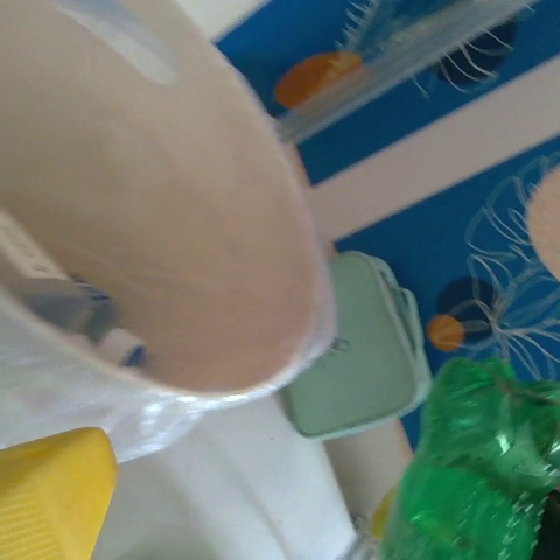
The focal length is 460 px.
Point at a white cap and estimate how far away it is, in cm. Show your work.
Location: (121, 349)
Edge pixels: (102, 339), (144, 356)
Size in the image = √((144 - 102)² + (356 - 339)²) = 45 px
Real size ≈ 3.4 cm
Depth = focal length · real size / size in the image = 460 · 3.4 / 45 = 34.8 cm
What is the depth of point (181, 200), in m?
0.372
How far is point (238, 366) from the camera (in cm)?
26.6
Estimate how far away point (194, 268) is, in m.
0.365
